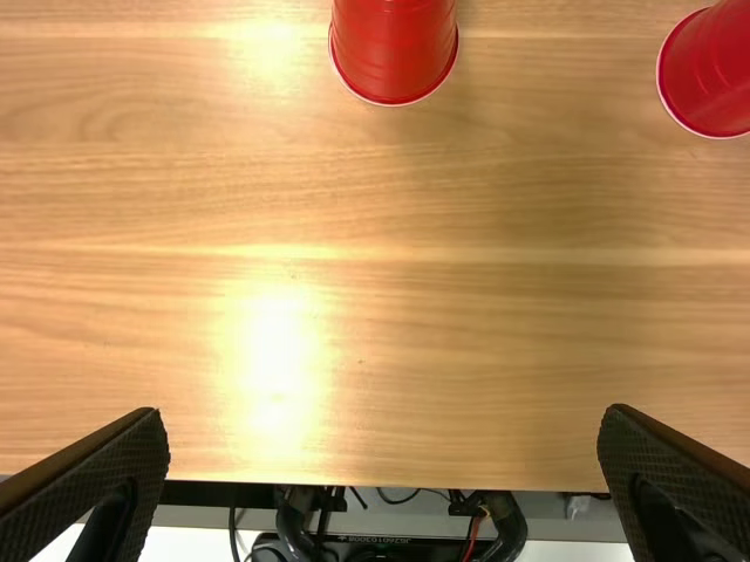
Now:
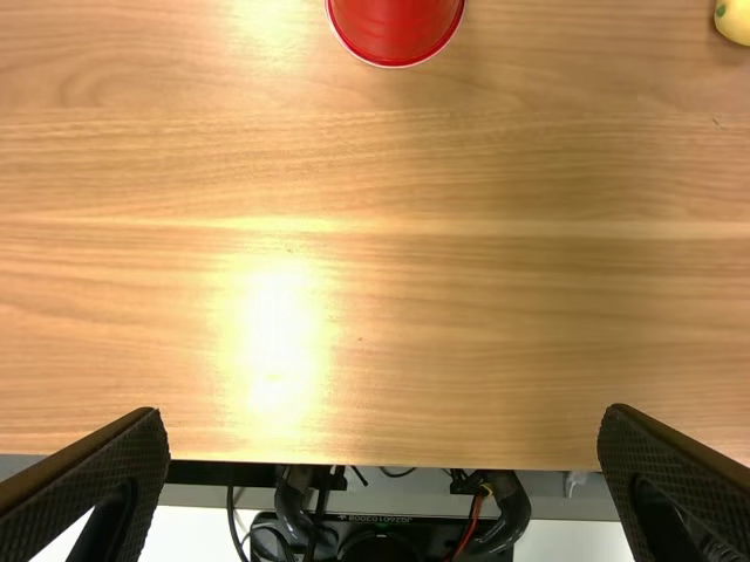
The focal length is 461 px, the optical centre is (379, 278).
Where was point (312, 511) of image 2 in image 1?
[313, 532]
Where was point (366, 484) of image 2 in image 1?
[365, 507]
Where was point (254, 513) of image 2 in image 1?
[256, 534]
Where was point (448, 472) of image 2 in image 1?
[446, 496]
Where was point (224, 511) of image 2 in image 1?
[226, 531]
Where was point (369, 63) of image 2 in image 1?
[369, 102]
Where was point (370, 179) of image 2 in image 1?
[370, 209]
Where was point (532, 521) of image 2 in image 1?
[529, 542]
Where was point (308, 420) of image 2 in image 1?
[310, 441]
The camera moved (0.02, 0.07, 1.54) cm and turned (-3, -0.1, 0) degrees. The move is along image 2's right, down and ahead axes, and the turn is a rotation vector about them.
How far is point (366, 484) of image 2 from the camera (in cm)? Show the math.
In image 1: (365, 507)
Lens distortion: small
Corrected for the turn = (365, 507) rotated by (3, 0.1, 0) degrees = (366, 478)
Shift in y = 478 - 484 = -6 px, too small to triangulate
Depth by eye ≈ 36.9 cm
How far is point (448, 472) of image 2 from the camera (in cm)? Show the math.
In image 1: (446, 496)
Lens distortion: small
Corrected for the turn = (446, 496) rotated by (3, 0.1, 0) degrees = (445, 467)
Shift in y = 467 - 472 = -5 px, too small to triangulate
Depth by eye ≈ 36.6 cm
